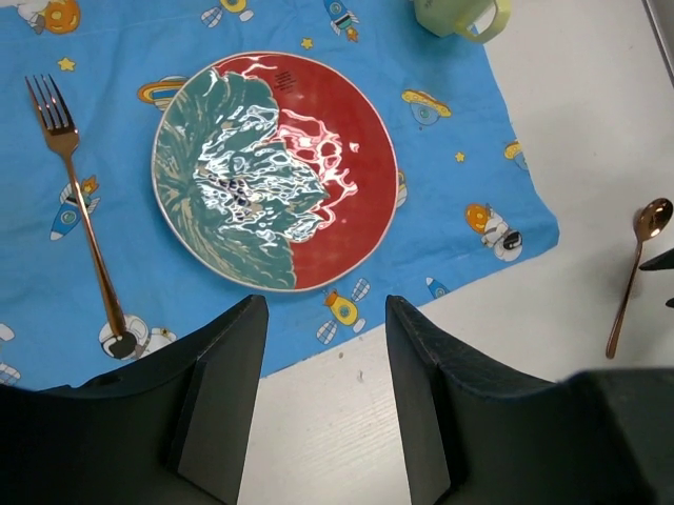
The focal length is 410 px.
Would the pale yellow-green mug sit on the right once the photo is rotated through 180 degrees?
no
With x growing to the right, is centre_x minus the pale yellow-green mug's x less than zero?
yes
